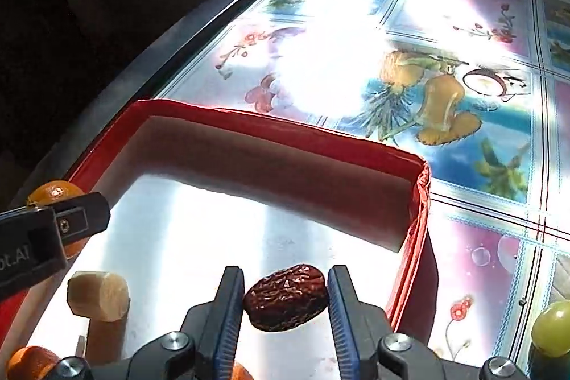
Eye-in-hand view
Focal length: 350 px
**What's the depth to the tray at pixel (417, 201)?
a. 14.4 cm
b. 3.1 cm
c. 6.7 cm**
a

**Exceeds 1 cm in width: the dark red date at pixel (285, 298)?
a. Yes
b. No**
a

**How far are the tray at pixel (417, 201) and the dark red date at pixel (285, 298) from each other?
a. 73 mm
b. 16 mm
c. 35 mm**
a

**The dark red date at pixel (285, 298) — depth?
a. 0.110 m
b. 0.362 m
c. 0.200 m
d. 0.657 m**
a

